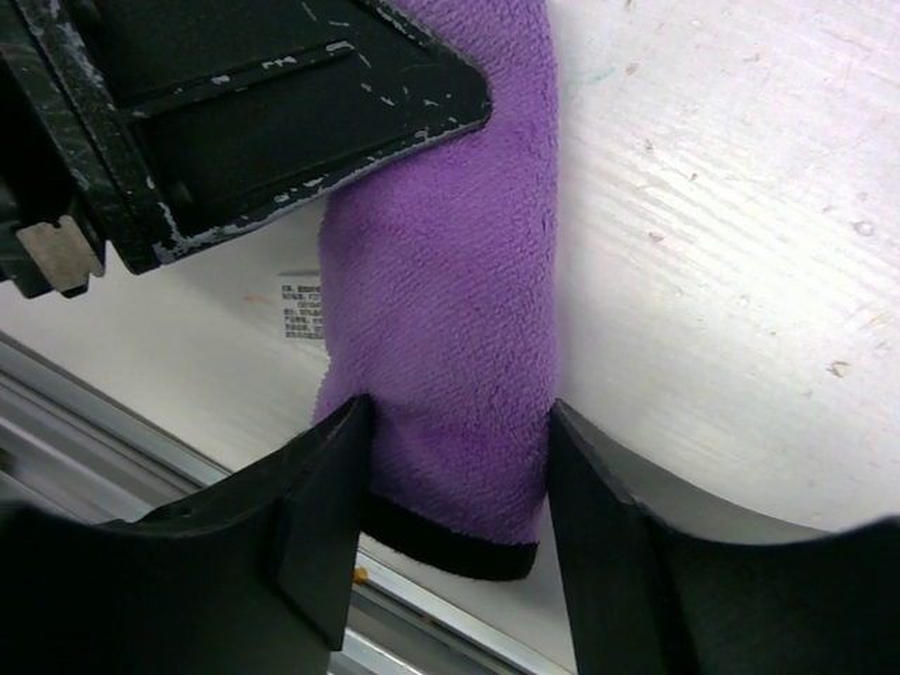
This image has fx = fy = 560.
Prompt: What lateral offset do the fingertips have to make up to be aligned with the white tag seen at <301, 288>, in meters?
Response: Left: 0.047 m

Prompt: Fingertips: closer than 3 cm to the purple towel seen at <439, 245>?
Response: No

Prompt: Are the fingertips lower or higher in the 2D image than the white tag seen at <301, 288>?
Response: Lower

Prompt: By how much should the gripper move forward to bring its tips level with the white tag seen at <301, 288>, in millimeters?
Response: Approx. 39 mm

